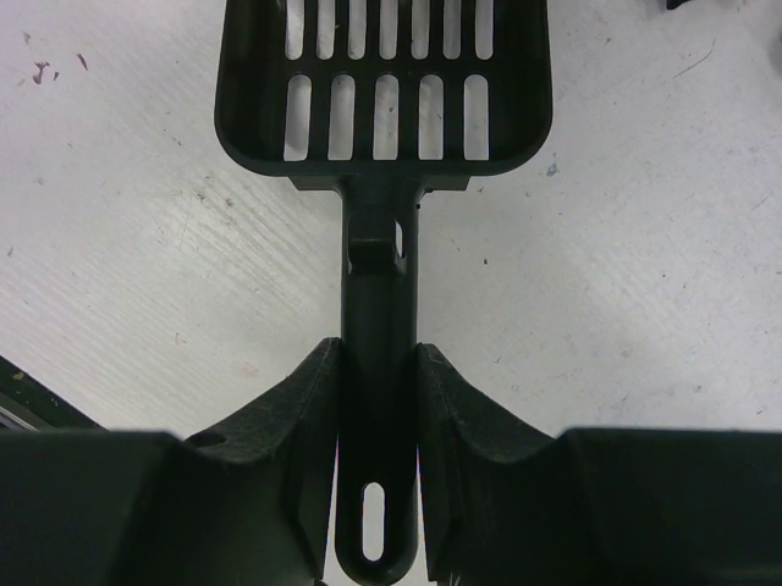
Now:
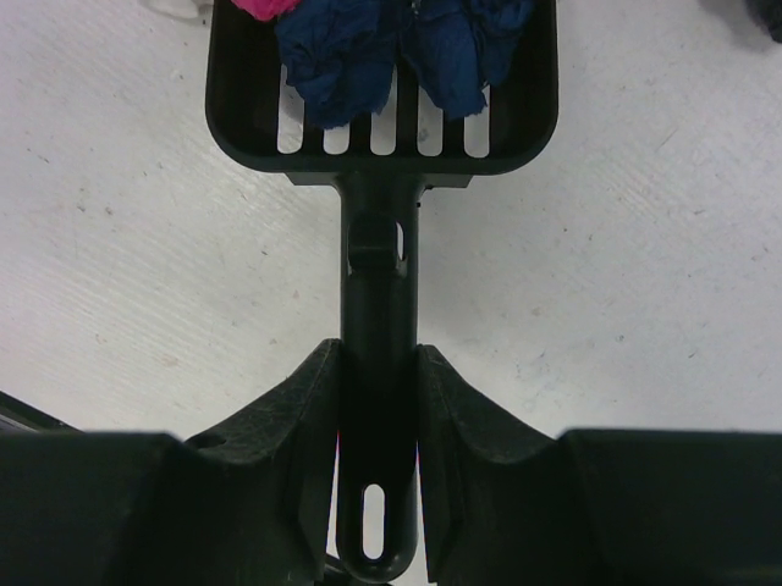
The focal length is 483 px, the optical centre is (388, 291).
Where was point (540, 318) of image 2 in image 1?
[629, 360]
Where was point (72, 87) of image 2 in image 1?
hidden
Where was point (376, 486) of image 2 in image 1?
moved
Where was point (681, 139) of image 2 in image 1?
[773, 204]
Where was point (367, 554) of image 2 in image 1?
moved
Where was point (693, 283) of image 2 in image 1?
[769, 340]
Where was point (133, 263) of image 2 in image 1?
[240, 259]
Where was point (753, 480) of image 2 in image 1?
on the gripper
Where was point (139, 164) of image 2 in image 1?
hidden
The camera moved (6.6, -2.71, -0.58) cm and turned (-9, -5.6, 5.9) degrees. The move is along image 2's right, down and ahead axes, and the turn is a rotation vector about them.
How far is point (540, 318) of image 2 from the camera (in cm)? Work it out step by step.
Match in image 1: (629, 360)
Lens distortion: small
Without the rotation = (629, 360) rotated by (9, 5.6, -5.9) degrees = (692, 257)
Shift in x = 692 - 540 = 152 px
Pixels from centre = 692 - 388 = 304 px
Depth = (focal length * move right - pixels from centre * move ahead) / shift = (483 * 6.6 - 304 * (-0.58)) / 152 = (3187.8 - (-176.32)) / 152 = 3364.12 / 152 = 22.1 cm
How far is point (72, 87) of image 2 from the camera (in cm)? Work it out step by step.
Match in image 1: hidden, so can't triangulate
Estimated depth ≈ 17.7 cm
